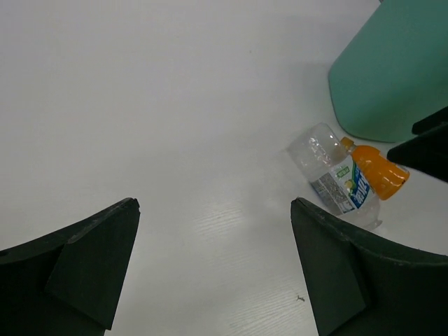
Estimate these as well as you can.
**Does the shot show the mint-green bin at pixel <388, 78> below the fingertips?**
No

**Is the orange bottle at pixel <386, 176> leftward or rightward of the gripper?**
Right

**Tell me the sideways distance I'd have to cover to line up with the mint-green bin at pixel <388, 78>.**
Right by 25.3 cm

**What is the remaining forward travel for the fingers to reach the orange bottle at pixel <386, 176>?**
Approx. 18.0 cm

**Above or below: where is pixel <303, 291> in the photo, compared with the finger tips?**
Below

